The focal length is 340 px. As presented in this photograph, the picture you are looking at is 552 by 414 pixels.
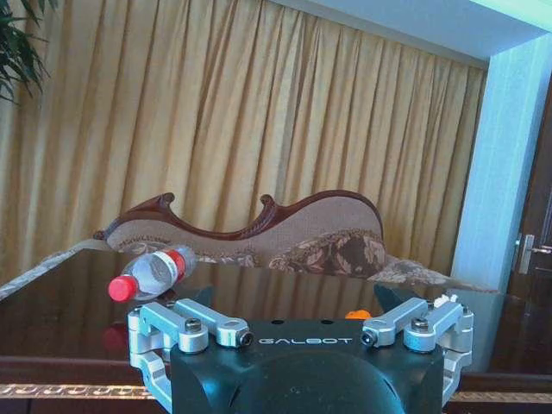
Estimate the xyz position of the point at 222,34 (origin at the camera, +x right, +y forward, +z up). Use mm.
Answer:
(-383, 2379, 1241)

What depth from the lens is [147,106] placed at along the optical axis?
2297mm

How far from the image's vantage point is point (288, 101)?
2.51 meters

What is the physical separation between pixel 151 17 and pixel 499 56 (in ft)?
8.05

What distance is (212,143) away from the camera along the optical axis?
244.3 cm

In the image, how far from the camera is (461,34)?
2306 millimetres

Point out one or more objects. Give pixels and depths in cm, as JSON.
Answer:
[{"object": "table", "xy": [78, 302], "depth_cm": 45.4}]

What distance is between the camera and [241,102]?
2451mm

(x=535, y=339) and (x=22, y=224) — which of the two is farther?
(x=22, y=224)

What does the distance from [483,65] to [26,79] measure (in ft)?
10.97

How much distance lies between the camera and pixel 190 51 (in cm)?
232.8

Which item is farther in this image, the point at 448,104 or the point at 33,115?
the point at 448,104

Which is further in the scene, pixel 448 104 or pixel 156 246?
pixel 448 104

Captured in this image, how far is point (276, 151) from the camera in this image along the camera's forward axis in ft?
8.21

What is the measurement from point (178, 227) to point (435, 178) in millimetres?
2253

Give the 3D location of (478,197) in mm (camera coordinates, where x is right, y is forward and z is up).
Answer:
(1443, 2429, 102)

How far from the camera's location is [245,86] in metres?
2.45

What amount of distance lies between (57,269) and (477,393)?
66.2 centimetres
